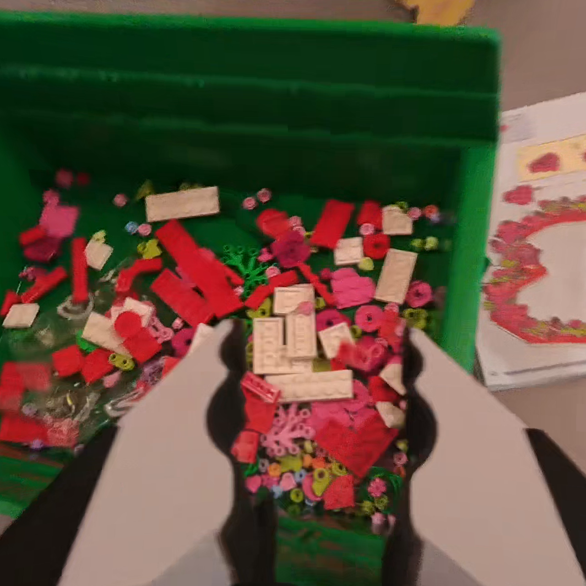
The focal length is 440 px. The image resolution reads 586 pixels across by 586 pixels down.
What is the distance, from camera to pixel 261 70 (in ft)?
0.76

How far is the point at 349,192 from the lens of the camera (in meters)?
0.28

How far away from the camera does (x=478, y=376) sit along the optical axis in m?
0.23

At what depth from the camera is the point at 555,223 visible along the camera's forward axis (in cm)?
25.9

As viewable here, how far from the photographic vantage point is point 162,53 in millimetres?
237

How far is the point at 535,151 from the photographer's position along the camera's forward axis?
280 mm

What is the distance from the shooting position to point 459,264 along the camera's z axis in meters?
0.21

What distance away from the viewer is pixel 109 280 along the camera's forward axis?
29.0 centimetres

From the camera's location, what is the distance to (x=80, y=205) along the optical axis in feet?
1.06
